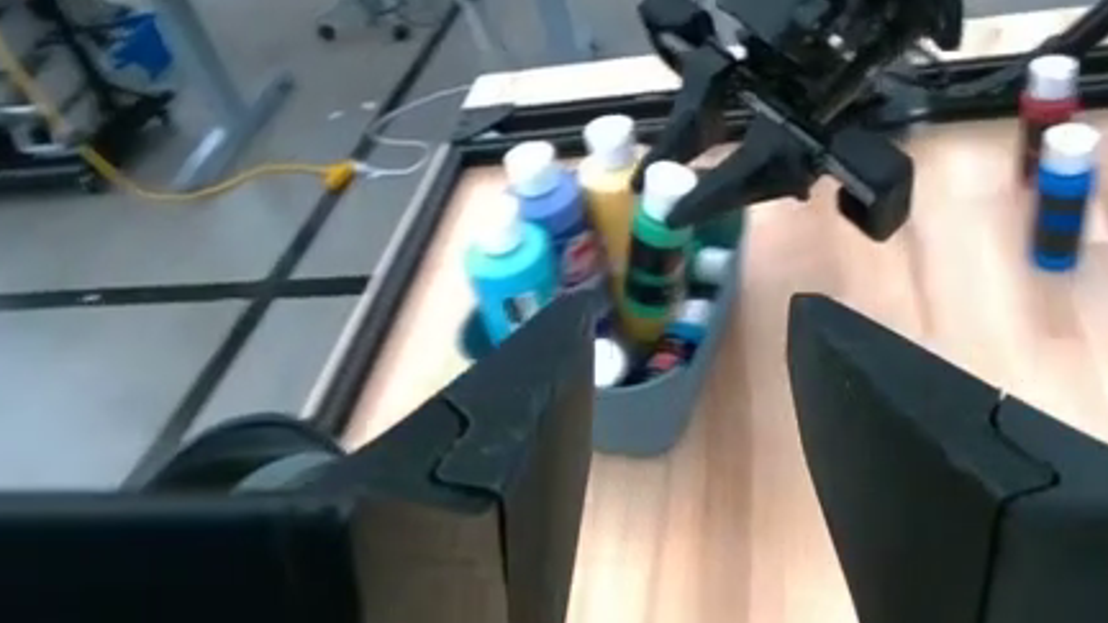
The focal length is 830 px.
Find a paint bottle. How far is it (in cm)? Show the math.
Position in the image: (506, 257)
Edge pixels: (476, 290), (541, 233)
Size in pixels = √((541 - 476)² + (290 - 233)²) = 86 px
Actual size ≈ 4.8 cm
Distance from the camera = focal length · actual size / size in pixels = 830 · 4.8 / 86 = 46.3 cm
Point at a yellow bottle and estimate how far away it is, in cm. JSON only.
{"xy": [609, 132], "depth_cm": 50.3}
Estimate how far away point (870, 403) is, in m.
0.078
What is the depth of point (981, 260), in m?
0.581
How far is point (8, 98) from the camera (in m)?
2.544
